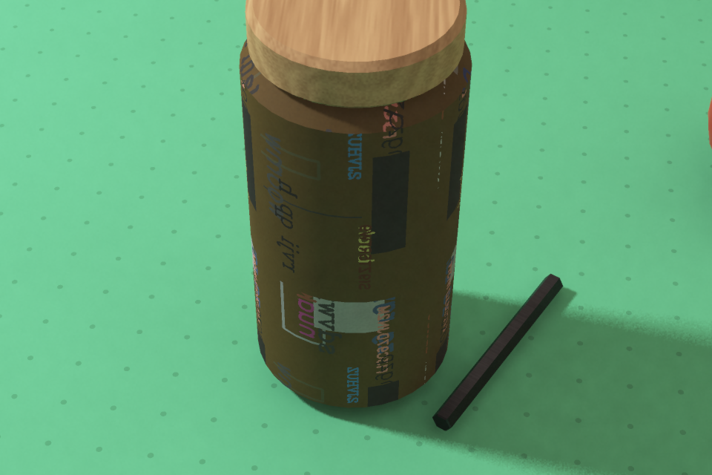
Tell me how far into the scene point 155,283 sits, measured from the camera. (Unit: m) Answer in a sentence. The camera's distance to point 155,283 comes out to 0.471m.
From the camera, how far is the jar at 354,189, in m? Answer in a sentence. The range from the camera to the jar at 354,189 is 0.357m.
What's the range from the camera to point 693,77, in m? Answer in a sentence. In this image, the depth of point 693,77 is roughly 0.561m.
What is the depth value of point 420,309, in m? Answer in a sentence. The camera is separated from point 420,309 by 0.401m.
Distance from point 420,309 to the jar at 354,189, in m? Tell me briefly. Straight-line distance, the jar at 354,189 to point 420,309: 0.060m.
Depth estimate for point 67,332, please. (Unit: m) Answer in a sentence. Point 67,332 sits 0.454m from the camera.
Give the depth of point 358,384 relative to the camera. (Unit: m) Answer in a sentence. The camera's distance to point 358,384 comes out to 0.415m.
